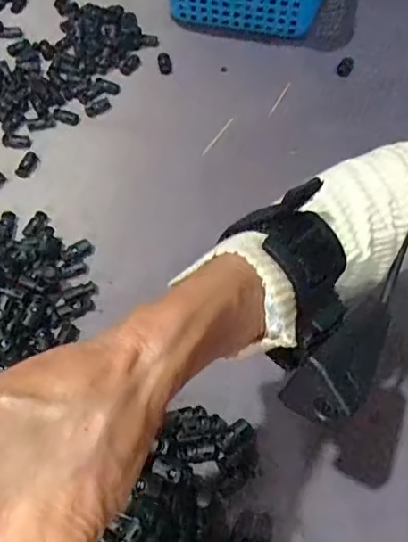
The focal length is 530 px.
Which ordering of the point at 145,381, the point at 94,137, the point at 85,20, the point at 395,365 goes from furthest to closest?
the point at 85,20 → the point at 94,137 → the point at 395,365 → the point at 145,381

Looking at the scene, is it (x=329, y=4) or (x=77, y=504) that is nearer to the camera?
(x=77, y=504)

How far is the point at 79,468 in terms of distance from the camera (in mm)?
148

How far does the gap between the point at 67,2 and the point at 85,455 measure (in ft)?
2.15

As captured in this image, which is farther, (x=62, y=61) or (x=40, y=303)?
(x=62, y=61)

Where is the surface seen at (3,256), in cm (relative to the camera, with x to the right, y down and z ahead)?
(-17.0, -1.3, 44.5)

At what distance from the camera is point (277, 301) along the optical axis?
21.5cm

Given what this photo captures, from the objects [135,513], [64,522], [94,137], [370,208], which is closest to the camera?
[64,522]

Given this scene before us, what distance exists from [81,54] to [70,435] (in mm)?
541

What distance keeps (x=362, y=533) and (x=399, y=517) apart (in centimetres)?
2.8

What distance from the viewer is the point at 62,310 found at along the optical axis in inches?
17.16

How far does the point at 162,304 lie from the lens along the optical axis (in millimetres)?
195

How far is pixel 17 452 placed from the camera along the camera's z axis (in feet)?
0.48

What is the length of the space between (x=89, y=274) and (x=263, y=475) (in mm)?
217

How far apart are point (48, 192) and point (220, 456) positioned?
0.29 m

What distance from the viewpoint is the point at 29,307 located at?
42.4 cm

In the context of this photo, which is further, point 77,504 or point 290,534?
point 290,534

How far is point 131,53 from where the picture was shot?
0.61 meters

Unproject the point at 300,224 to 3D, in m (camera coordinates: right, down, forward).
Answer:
(0.042, -0.021, 0.233)

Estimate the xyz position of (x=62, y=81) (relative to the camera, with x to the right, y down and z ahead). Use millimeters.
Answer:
(-157, -209, 578)

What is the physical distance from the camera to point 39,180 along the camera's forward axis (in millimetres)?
511

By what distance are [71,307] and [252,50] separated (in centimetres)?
38.6

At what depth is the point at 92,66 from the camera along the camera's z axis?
58.7cm
